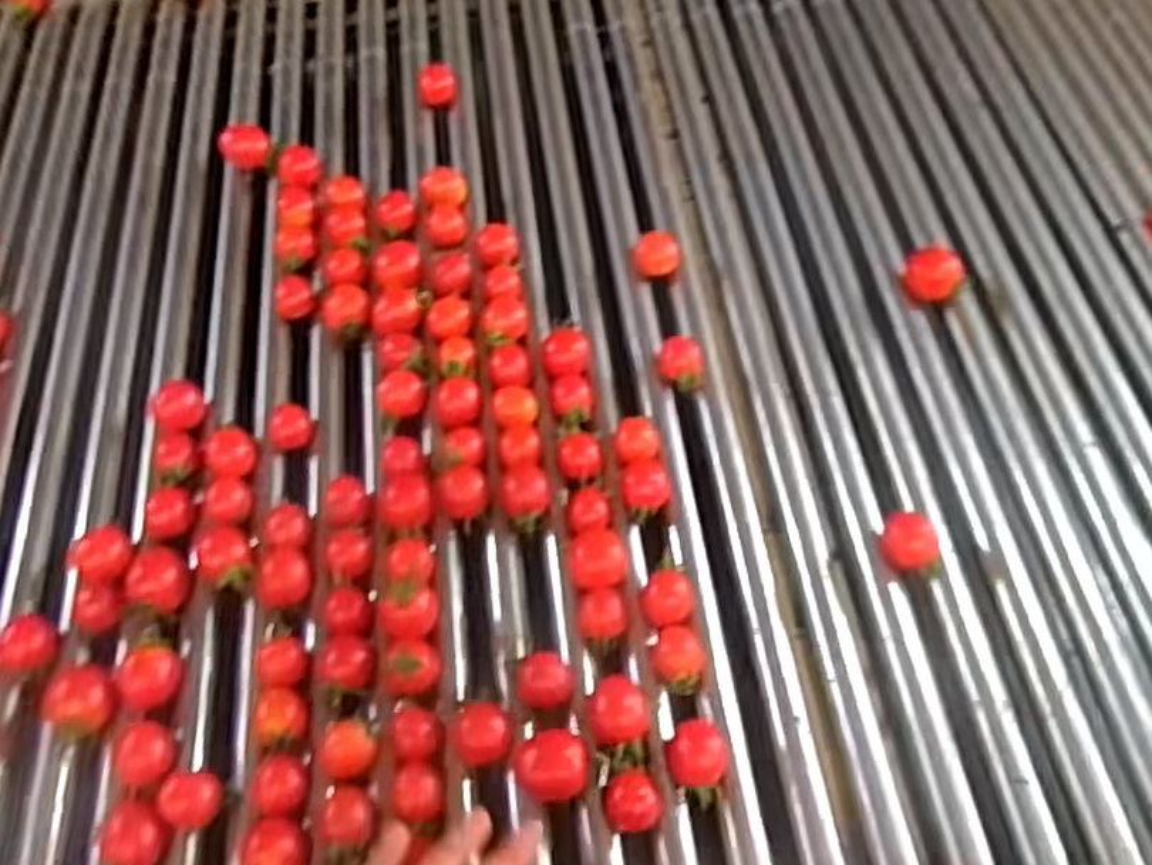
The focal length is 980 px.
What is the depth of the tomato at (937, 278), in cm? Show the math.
Opposite edges: (900, 275), (966, 275)
True span ≈ 4.0 cm
Span in the image = 966 − 900 = 66 px
Depth = focal length × true span / span in the image = 980 × 4.0 / 66 = 59.4 cm
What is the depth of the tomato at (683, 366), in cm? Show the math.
Opposite edges: (682, 335), (682, 391)
True span ≈ 3.3 cm
Span in the image = 391 − 335 = 56 px
Depth = focal length × true span / span in the image = 980 × 3.3 / 56 = 57.8 cm
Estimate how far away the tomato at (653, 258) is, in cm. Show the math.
Opposite edges: (630, 255), (682, 255)
True span ≈ 3.2 cm
Span in the image = 682 − 630 = 52 px
Depth = focal length × true span / span in the image = 980 × 3.2 / 52 = 60.3 cm
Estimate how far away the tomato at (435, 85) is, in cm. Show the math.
Opposite edges: (437, 62), (437, 110)
True span ≈ 3.4 cm
Span in the image = 110 − 62 = 48 px
Depth = focal length × true span / span in the image = 980 × 3.4 / 48 = 69.4 cm
